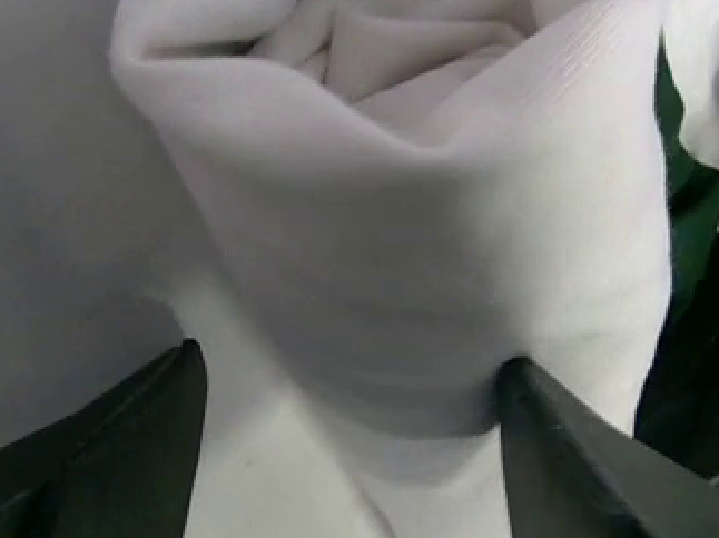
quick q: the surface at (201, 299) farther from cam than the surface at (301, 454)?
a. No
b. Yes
a
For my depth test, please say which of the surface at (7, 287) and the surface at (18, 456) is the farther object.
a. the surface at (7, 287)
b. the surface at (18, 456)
a
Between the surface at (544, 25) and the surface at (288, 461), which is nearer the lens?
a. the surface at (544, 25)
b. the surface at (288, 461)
a
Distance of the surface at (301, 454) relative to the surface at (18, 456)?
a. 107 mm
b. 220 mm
a
